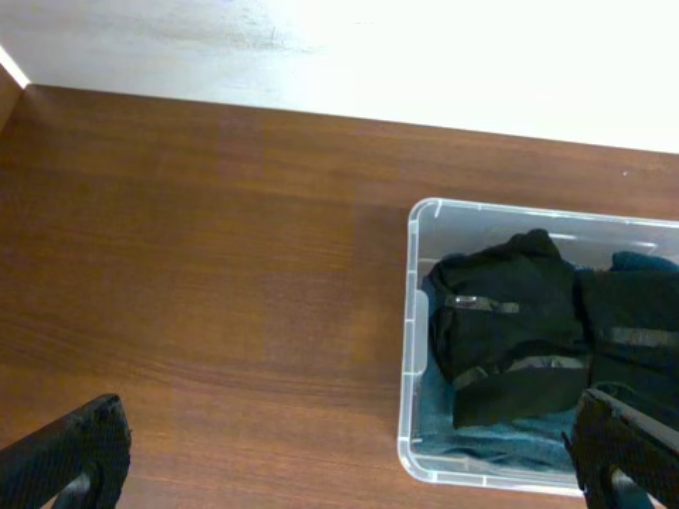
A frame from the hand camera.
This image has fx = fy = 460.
Of pixel (661, 477) and the container at pixel (408, 354), the more remote from the camera is the container at pixel (408, 354).
Seen from the camera, of pixel (163, 41) and pixel (637, 481) the further one is pixel (163, 41).
From where the picture was taken, pixel (7, 55) is about 0.689 m away.
Checking pixel (277, 27) against pixel (253, 149), the farther from the camera turns out to be pixel (253, 149).
The photo places pixel (600, 58) at a depth of 0.541 m.
Straight-line distance, pixel (7, 55) to the container at pixel (408, 354): 0.723 m.
